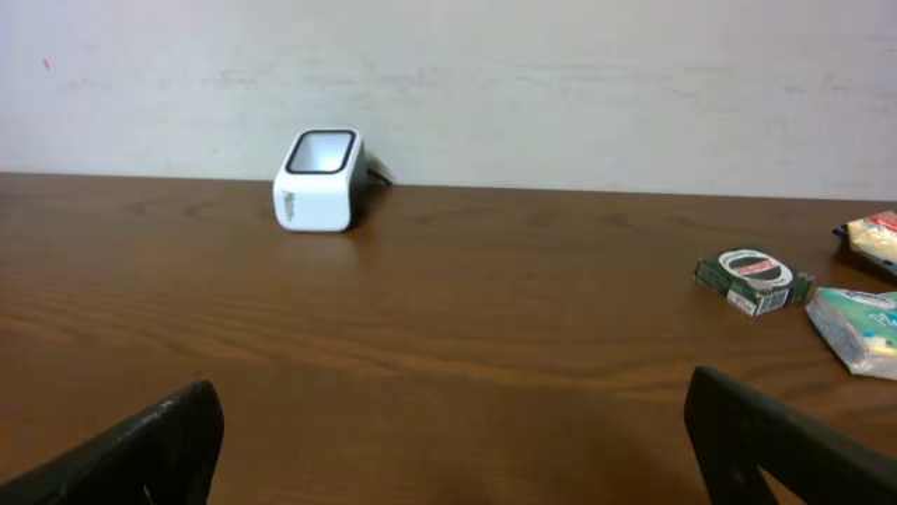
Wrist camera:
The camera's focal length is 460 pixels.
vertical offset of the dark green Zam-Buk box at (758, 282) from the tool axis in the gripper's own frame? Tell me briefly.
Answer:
The gripper should go 11.1 cm down.
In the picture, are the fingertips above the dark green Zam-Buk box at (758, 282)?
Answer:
No.
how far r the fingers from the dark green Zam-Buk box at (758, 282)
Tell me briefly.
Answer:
About 38.9 cm from the dark green Zam-Buk box.
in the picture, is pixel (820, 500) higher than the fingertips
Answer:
No.
